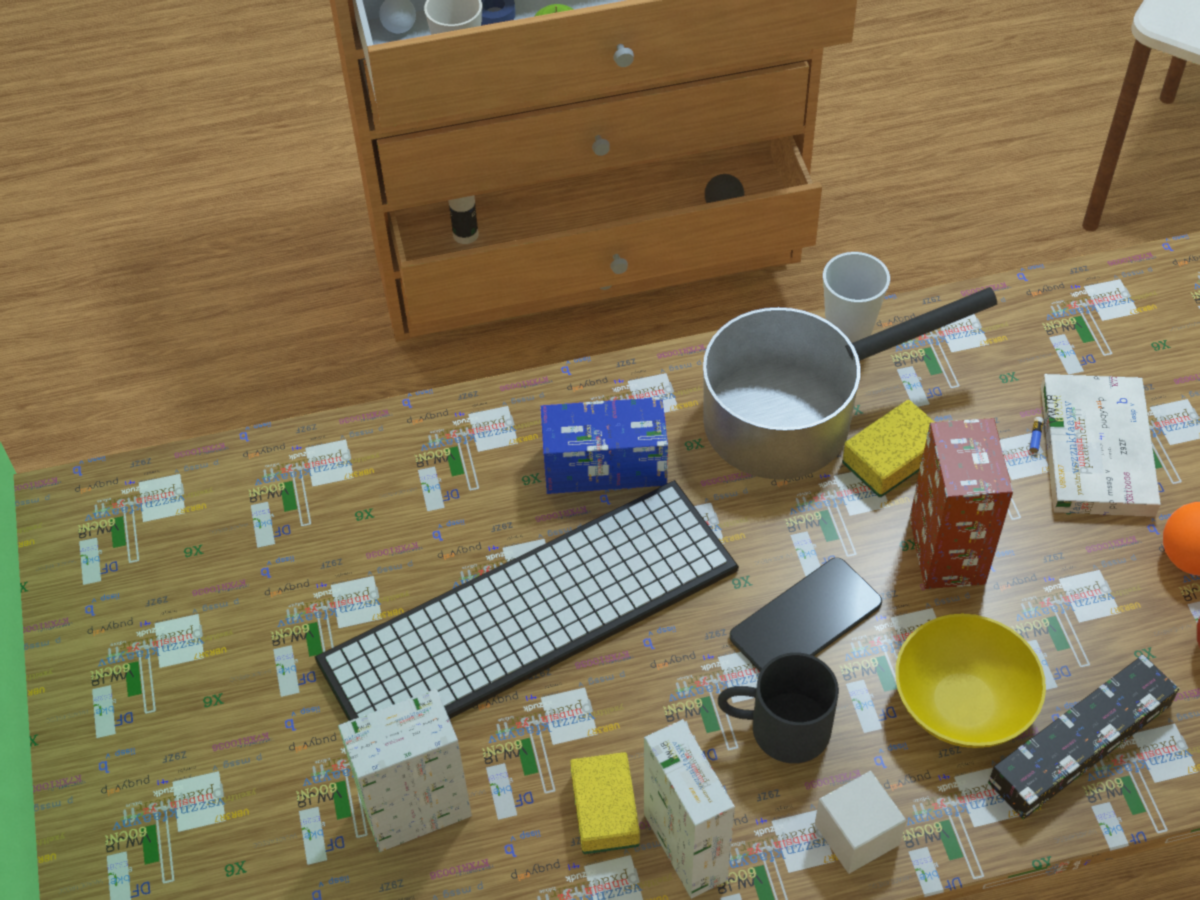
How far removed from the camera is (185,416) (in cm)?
295.8

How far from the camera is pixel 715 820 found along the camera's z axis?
1.551 m

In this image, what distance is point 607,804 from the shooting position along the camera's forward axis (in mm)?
1693

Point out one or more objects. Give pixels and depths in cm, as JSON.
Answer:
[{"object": "battery", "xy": [1036, 435], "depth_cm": 196.9}]

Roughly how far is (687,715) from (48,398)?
63.55 inches

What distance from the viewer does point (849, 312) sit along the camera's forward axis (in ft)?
6.549

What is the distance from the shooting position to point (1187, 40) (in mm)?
2775

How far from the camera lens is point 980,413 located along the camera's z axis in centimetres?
200.1

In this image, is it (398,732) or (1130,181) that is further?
(1130,181)

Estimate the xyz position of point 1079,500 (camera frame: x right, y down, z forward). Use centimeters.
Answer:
(51.4, 5.4, 190.0)

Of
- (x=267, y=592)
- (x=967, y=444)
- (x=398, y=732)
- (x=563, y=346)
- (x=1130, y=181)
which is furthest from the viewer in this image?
(x=1130, y=181)

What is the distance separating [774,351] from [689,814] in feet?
2.166

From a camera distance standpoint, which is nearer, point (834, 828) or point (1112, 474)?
point (834, 828)

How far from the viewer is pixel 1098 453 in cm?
193.6

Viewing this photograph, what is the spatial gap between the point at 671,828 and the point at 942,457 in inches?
17.90

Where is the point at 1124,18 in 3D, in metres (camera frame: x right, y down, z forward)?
(1.035, -0.851, 3.494)

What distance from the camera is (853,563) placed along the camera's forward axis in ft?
6.192

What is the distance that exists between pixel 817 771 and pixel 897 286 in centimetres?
150.9
